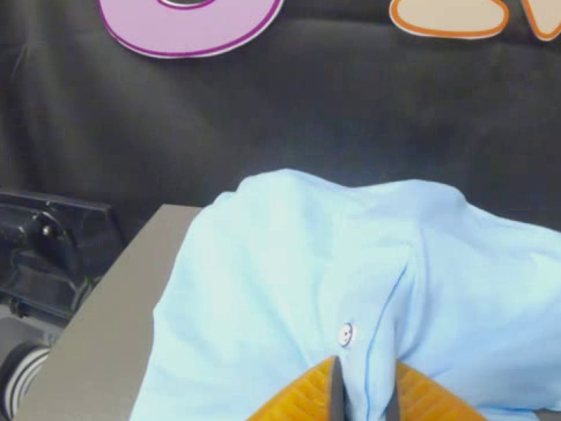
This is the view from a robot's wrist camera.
Seen from the camera, the surface at (192,71) lies at a depth of 39 cm.
The distance from the camera to the surface at (348,160) comes out to 41 cm.
The depth of the surface at (384,60) is 33 cm.
From the viewpoint of this photo, the surface at (560,175) is 34 cm away.
The nearer to the camera, of the surface at (125,94) and the surface at (323,82), is the surface at (323,82).
In camera coordinates, the surface at (106,113) has a depth of 46 cm.
